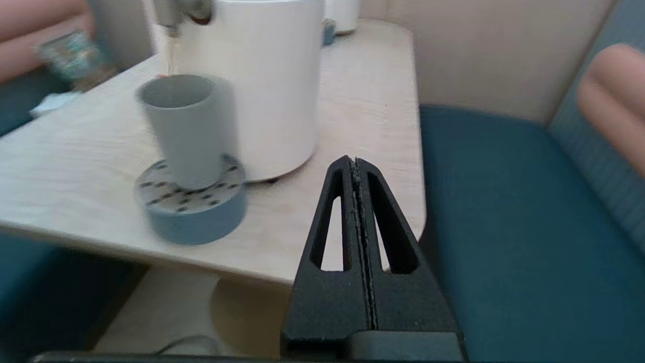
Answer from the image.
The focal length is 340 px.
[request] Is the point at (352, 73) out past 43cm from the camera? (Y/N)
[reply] Y
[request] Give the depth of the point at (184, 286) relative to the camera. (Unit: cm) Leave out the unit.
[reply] 116.9
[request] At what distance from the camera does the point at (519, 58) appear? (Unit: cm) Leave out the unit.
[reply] 124.9
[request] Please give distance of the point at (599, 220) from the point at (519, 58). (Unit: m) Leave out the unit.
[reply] 0.645
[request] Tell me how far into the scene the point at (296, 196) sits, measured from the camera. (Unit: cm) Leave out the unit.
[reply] 46.4
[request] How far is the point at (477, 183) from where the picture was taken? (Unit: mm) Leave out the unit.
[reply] 1026
